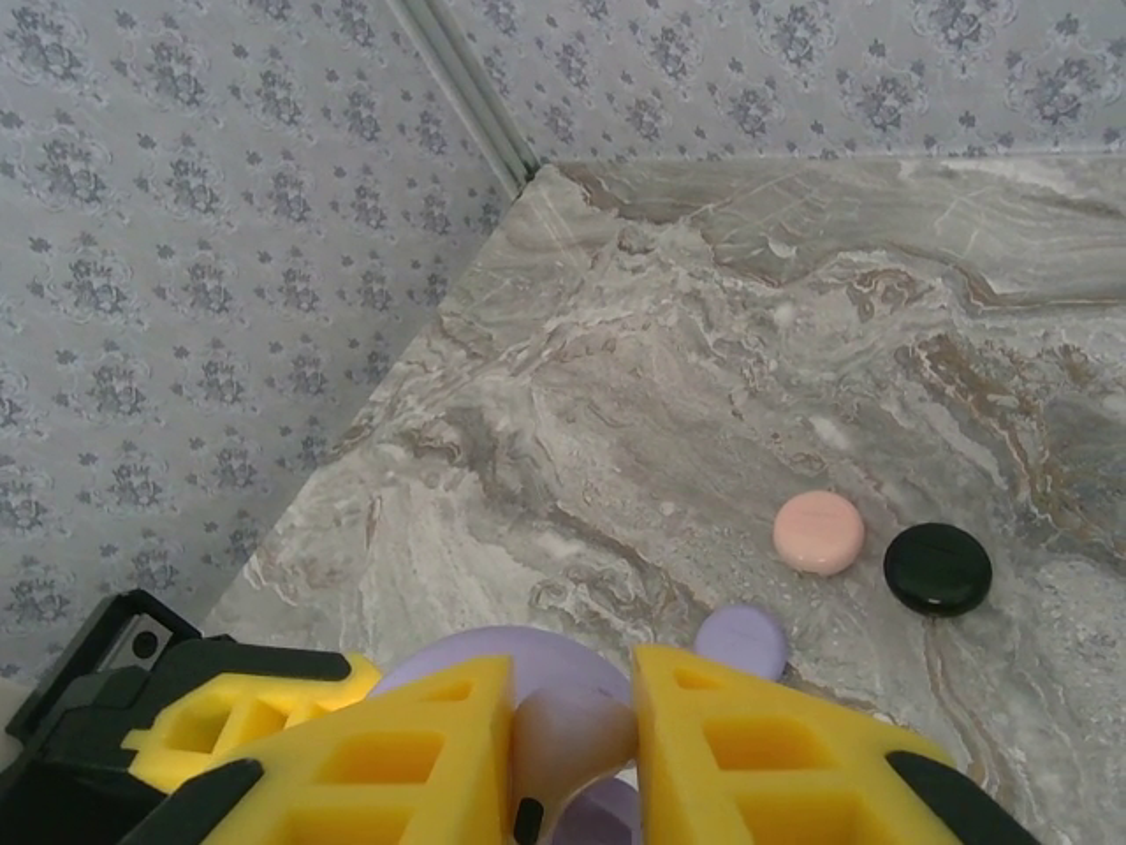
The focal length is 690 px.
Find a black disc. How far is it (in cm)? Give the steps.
Position in the image: (936, 567)
Edge pixels: (937, 523), (937, 615)
Apparent size = 615 − 523 = 92 px
Physical size ≈ 4.7 cm
Depth = focal length × physical size / apparent size = 690 × 4.7 / 92 = 35.2 cm
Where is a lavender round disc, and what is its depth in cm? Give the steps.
Position in the image: (741, 638)
Edge pixels: (702, 624), (787, 652)
Apparent size = √((787 − 702)² + (652 − 624)²) = 89 px
Physical size ≈ 4.7 cm
Depth = focal length × physical size / apparent size = 690 × 4.7 / 89 = 36.4 cm
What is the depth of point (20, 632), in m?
0.564
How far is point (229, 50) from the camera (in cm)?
58.6
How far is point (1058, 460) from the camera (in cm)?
36.5
